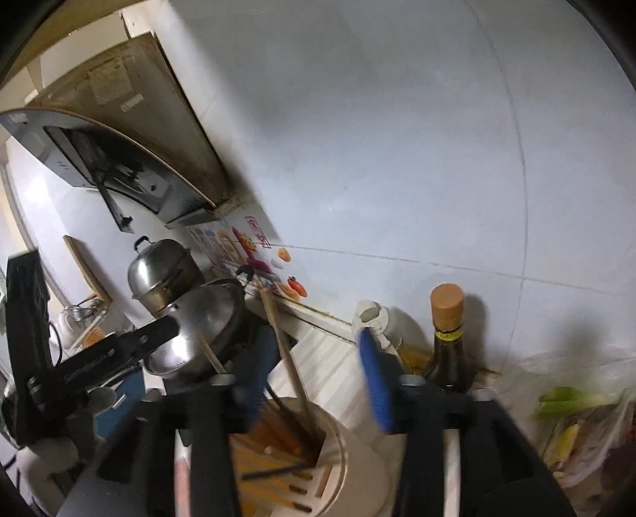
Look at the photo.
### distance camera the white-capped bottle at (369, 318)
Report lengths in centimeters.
Looks like 32.7 cm.

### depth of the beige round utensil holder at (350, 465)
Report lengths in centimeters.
Depth: 15.5 cm.

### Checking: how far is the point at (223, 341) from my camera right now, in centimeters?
Roughly 51.6 cm from the viewpoint.

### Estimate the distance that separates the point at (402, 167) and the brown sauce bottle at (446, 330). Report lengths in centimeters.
About 16.7 cm.

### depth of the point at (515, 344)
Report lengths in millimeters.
229 mm.

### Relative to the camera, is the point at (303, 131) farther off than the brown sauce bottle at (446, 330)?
Yes.

